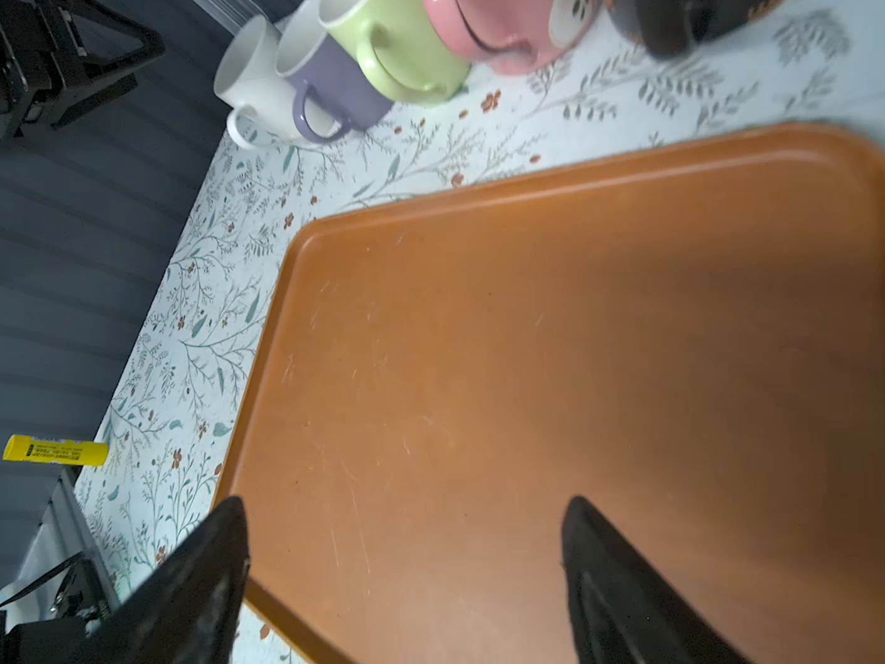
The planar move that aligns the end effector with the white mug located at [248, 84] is 5.3in left and 2.4in up.
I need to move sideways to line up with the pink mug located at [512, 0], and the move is 2.6in right.
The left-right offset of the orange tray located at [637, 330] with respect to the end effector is 4.3in right.
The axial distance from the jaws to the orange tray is 3.9in.
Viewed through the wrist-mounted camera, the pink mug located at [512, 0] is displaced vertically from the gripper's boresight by 4.4in up.
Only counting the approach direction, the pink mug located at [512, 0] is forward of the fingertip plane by 8.7in.
